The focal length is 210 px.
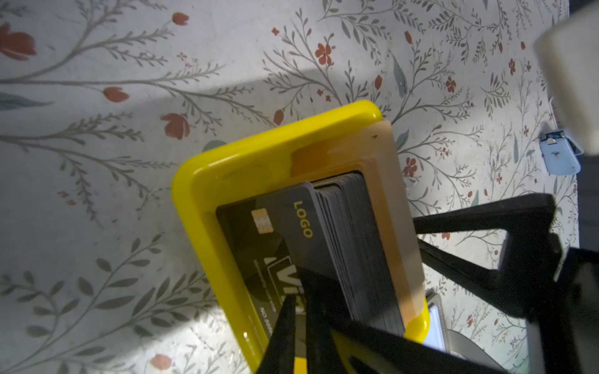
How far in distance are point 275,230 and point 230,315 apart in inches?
1.28

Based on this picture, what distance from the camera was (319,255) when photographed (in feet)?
0.283

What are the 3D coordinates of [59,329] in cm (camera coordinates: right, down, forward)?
(-9.6, 5.3, 8.4)

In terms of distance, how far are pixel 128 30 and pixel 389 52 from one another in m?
0.161

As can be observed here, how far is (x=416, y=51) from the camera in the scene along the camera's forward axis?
17.3 centimetres

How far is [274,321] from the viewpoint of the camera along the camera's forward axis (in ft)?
0.319

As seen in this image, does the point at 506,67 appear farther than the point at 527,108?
No

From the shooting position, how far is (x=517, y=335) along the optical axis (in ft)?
0.898

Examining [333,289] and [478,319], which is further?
[478,319]

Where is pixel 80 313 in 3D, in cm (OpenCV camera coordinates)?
(-9.1, 4.9, 8.6)

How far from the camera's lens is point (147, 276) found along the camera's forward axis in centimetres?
9.6

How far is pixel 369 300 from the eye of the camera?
0.312 feet

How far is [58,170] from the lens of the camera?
82 mm

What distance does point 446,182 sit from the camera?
0.643ft

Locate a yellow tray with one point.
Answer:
[233,162]

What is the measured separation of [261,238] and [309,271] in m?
0.024

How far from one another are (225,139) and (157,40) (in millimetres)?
49

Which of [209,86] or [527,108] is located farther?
[527,108]
